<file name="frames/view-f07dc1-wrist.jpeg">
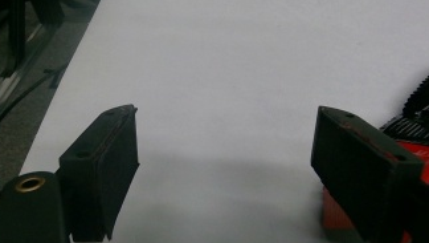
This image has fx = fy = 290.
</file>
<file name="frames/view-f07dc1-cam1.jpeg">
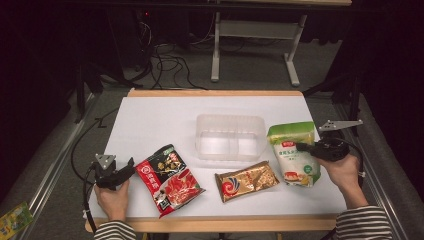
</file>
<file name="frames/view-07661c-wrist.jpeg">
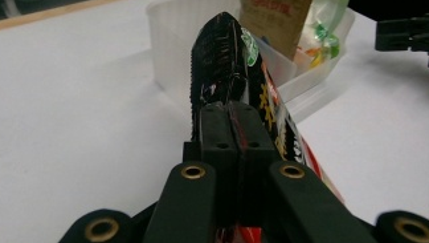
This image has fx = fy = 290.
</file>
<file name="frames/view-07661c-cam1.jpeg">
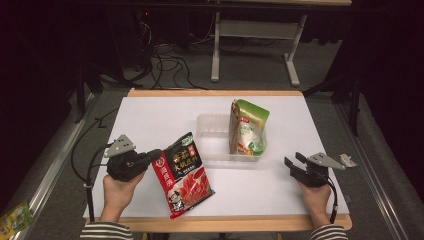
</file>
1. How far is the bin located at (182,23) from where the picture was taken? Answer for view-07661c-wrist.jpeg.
Roughly 33.4 centimetres.
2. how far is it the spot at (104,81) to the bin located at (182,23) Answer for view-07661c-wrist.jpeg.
Around 11.5 centimetres.
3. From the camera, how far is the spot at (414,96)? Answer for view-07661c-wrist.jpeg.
The depth is 42.2 centimetres.
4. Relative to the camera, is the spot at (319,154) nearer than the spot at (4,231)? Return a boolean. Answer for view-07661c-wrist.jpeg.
false
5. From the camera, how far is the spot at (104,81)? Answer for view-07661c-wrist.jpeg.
I'd say 33.3 centimetres.
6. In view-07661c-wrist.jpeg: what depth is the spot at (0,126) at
That's 26.7 centimetres.
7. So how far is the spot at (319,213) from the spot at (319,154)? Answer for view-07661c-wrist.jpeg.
approx 27.6 centimetres
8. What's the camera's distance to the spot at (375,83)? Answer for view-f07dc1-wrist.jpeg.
I'd say 16.6 centimetres.
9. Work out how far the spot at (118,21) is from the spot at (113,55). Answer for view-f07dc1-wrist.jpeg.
roughly 3.4 centimetres
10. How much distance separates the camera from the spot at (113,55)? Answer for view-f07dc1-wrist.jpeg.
The spot at (113,55) sits about 16.6 centimetres away.
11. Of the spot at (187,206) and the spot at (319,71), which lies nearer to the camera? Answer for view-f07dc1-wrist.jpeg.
The spot at (187,206) is closer to the camera.
